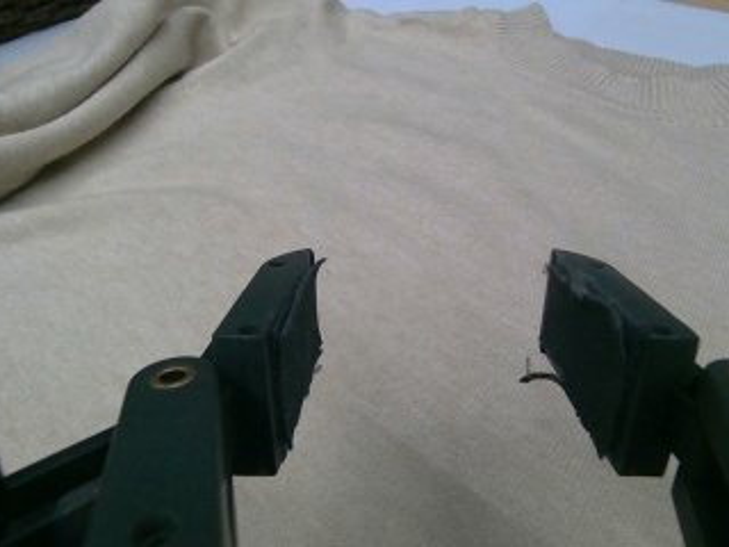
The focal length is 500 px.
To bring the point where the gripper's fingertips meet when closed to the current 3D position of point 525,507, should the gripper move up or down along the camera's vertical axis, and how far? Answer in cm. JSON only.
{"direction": "down", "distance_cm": 5.3}

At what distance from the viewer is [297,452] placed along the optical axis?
0.138 metres

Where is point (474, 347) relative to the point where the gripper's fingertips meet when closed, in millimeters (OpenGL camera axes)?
(21, -17, -45)

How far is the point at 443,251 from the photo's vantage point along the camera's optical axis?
18.7 cm

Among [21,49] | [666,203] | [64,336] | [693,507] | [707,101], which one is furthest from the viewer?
[21,49]

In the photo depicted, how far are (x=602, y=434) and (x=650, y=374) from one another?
0.014 meters

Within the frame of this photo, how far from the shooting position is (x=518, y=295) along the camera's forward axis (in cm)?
17.0

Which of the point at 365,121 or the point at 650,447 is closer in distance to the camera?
the point at 650,447

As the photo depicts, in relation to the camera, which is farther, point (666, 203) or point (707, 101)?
point (707, 101)

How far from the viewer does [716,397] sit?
0.205ft

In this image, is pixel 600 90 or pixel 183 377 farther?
pixel 600 90

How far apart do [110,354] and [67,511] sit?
0.113m

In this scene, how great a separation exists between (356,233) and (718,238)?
13.9cm

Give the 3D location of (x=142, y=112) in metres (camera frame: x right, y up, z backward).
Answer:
(-0.121, 0.088, -0.276)

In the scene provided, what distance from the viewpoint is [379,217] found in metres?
0.203

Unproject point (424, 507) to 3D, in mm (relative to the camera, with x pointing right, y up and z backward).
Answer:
(16, -60, -125)

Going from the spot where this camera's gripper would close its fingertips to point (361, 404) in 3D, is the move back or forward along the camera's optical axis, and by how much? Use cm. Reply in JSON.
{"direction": "forward", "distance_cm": 3.5}

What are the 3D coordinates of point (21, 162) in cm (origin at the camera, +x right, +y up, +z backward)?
(-15.8, 5.1, -23.6)

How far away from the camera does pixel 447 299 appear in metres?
0.171

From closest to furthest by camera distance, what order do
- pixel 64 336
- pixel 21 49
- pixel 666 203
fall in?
1. pixel 64 336
2. pixel 666 203
3. pixel 21 49

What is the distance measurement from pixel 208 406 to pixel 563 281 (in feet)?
0.214

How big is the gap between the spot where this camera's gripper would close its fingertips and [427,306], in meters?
0.058

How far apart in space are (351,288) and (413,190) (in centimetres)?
6.0

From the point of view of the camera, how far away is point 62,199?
8.89 inches

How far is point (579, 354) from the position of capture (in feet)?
0.282

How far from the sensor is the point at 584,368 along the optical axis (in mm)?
85

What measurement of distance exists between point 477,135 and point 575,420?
0.490ft
